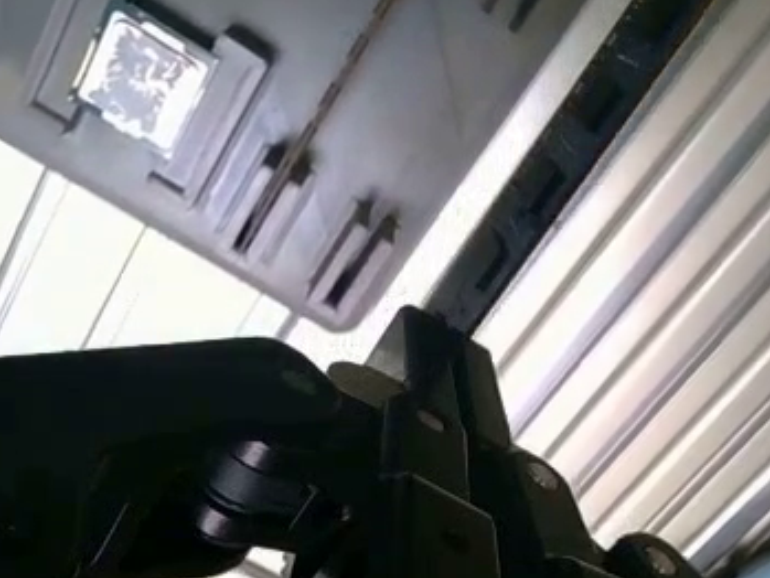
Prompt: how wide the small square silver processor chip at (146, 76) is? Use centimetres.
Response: roughly 3.5 centimetres

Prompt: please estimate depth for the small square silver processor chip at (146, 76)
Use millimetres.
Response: roughly 275 millimetres

